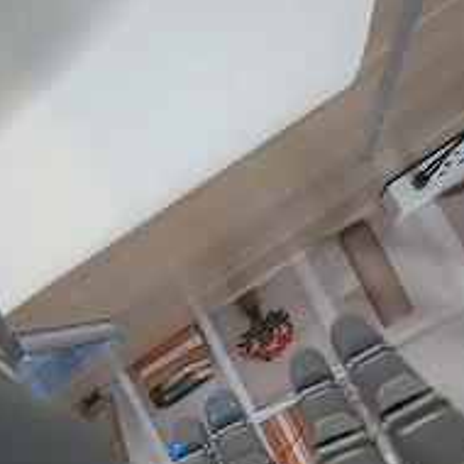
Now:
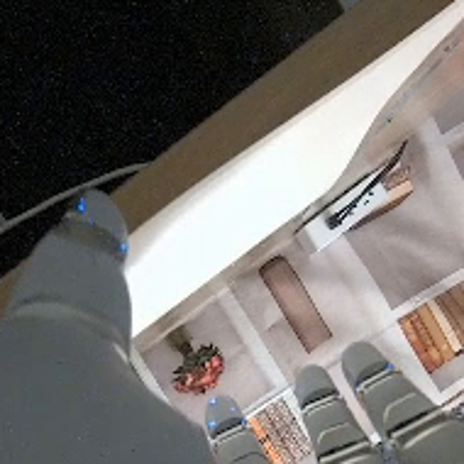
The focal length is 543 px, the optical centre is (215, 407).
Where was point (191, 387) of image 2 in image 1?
[256, 353]
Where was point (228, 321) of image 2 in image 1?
[300, 287]
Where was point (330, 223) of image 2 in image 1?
[417, 184]
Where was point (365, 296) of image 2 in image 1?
[454, 269]
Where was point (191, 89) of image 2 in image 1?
hidden
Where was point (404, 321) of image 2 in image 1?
out of view
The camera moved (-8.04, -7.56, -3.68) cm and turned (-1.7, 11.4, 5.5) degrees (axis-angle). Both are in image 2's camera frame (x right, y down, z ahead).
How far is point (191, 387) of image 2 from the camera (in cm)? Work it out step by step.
In image 1: (256, 353)
Lens distortion: small
Without the rotation = (256, 353) rotated by (1.7, -11.4, -5.5) degrees = (141, 338)
Parallax in x = 141 − 191 = -50 px
Pixels from centre = 141 − 215 = -74 px
Depth = (focal length × move right − pixels from centre × move ahead) ÷ parallax = (543 × (-8.04) − (-74) × (-3.68)) ÷ (-50) = (-4365.72 − 272.32) ÷ (-50) = -4638.04 ÷ (-50) = 92.8 cm
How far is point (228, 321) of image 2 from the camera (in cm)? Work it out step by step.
In image 1: (300, 287)
Lens distortion: small, but non-square pixels can throw off triangulation
Estimated depth ≈ 93.7 cm
